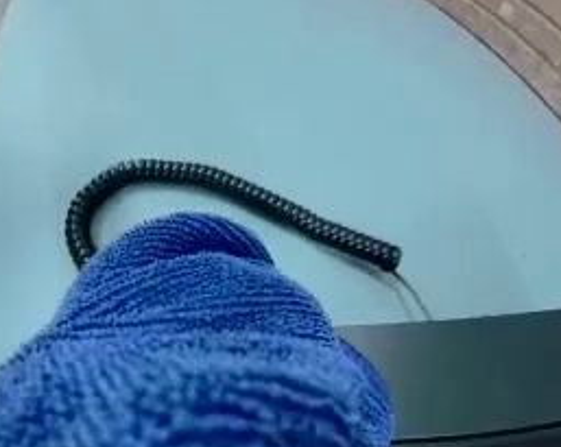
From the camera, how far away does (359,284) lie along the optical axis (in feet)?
0.610

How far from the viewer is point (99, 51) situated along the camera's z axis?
25.8cm

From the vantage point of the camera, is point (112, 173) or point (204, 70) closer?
point (112, 173)

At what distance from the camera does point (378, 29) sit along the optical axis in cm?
44.9

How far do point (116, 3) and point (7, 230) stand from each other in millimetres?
328

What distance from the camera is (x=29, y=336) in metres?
0.115

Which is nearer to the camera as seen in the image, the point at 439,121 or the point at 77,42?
the point at 77,42

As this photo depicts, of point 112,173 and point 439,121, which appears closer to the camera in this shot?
point 112,173

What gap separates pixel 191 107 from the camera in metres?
0.234

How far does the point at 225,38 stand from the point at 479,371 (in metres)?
0.336

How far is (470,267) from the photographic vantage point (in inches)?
8.84

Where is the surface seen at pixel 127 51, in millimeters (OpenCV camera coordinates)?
(-129, -161, 266)

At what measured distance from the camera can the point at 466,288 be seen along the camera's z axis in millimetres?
212

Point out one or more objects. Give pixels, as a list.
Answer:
- bunched blue cloth (164, 417)

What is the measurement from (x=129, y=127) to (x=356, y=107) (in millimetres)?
191

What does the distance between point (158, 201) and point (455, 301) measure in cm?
19.0

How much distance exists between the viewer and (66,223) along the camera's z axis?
0.146 metres

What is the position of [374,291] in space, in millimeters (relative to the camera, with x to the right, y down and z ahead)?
(53, 37, 186)
